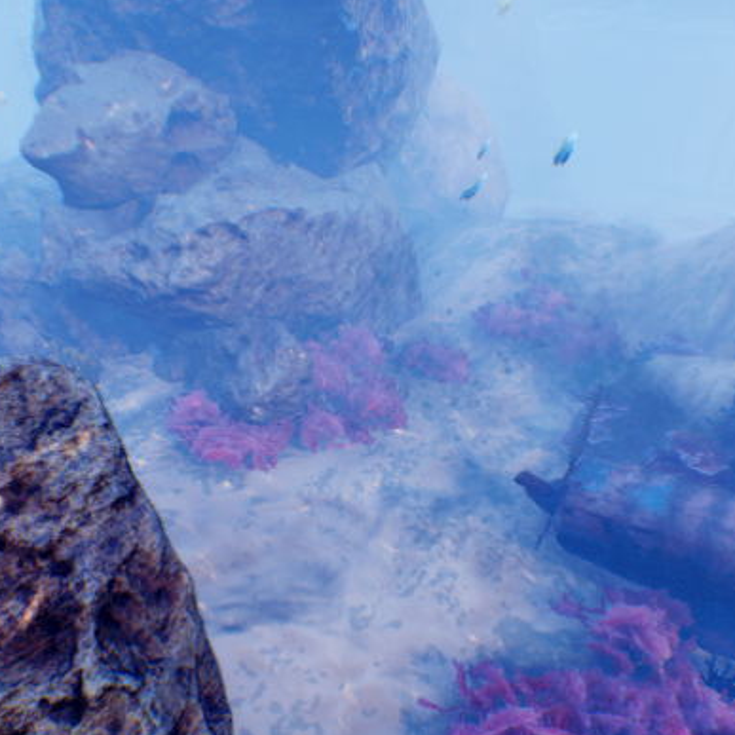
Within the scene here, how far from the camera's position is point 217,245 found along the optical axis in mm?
10150

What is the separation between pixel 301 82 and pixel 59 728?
12.7 m

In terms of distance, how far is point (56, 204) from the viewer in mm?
11005

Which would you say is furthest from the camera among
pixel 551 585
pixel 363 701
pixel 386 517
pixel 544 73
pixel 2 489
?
pixel 544 73

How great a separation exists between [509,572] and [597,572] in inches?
48.9

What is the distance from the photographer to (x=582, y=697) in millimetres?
5834

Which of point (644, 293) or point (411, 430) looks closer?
point (411, 430)

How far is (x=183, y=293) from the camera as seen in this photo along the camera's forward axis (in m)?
10.1

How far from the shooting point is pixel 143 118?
11.0 metres

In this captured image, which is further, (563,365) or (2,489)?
(563,365)

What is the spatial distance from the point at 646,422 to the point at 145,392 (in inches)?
361

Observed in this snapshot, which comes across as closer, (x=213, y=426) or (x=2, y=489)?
(x=2, y=489)

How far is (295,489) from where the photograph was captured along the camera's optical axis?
361 inches

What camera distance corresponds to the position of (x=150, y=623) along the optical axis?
2631mm

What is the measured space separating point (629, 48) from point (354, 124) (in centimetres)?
6821

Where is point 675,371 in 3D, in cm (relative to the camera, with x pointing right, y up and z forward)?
(544, -14, 1081)

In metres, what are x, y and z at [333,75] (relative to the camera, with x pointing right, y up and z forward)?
(-0.66, 5.53, 12.54)

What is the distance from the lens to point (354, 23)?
11737mm

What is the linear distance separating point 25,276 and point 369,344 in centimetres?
684

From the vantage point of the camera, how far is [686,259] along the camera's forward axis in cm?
1426

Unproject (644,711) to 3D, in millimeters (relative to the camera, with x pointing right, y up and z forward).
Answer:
(2732, -3399, 5600)

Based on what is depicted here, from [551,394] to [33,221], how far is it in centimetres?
1390

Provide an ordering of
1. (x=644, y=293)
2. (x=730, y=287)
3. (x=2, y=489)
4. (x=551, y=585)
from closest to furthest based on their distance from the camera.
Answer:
(x=2, y=489) → (x=551, y=585) → (x=730, y=287) → (x=644, y=293)
